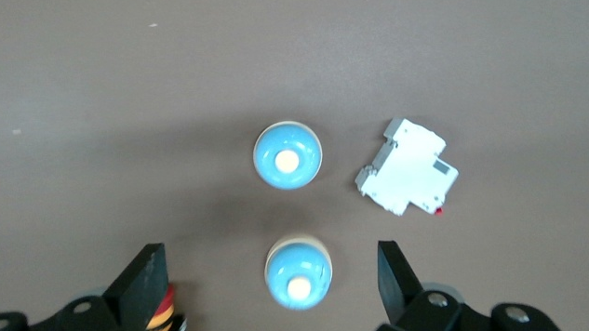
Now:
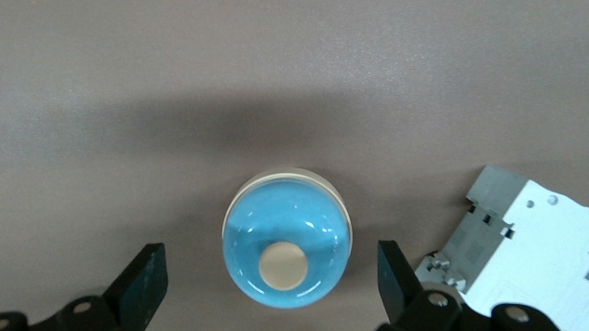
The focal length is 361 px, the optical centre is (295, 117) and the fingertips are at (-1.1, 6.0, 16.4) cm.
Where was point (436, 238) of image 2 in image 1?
[368, 157]
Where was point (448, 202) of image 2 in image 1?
[374, 137]
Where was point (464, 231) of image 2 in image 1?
[381, 152]
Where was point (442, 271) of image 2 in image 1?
[368, 171]
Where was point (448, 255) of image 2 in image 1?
[373, 164]
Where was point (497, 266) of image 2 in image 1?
[390, 161]
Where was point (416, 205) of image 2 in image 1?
[357, 140]
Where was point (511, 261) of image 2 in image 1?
[397, 159]
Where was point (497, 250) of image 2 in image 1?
[390, 153]
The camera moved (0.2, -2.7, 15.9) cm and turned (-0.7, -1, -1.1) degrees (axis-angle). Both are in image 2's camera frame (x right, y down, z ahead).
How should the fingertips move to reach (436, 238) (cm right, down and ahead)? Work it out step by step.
Same point in image 1: (368, 157)
Lens distortion: small
Corrected for the turn = (368, 157) rotated by (0.7, 1, 1.1) degrees = (374, 154)
Parallax in y = 154 - 238 = -84 px
Pixels from centre = 154 - 117 = 37 px
Depth = (focal length * move down - pixels from centre * move ahead) / parallax = (361 * (-2.7) - 37 * 15.9) / (-84) = (-974.7 - 588.3) / (-84) = -1563 / (-84) = 18.6 cm
Right of the camera ≈ 7.4 cm
Down from the camera ≈ 6.3 cm
Offset = (right, down, depth) - fingertips = (7.4, 6.3, 18.6) - (-1.1, 6.0, 16.4) = (8.5, 0.3, 2.2) cm
Would the fingertips close on that exact spot? no
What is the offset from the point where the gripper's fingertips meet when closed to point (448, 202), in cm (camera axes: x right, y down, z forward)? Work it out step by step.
Same point in image 1: (374, 137)
Lens distortion: small
Corrected for the turn = (374, 137) rotated by (0.7, 1, 1.1) degrees = (380, 134)
Parallax in x = 380 - 448 = -68 px
Pixels from centre = 380 - 295 = 85 px
Depth = (focal length * move right - pixels from centre * move ahead) / parallax = (361 * 0.2 - 85 * 15.9) / (-68) = (72.2 - 1351.5) / (-68) = -1279.3 / (-68) = 18.8 cm
Right of the camera = (x - centre x) * depth / focal length = (448 - 295) * 18.8 / 361 = 8.0 cm
Down from the camera = (y - centre y) * depth / focal length = (202 - 117) * 18.8 / 361 = 4.4 cm
Offset = (right, down, depth) - fingertips = (8.0, 4.4, 18.8) - (-1.1, 6.0, 16.4) = (9.1, -1.6, 2.4) cm
Would the fingertips close on that exact spot? no
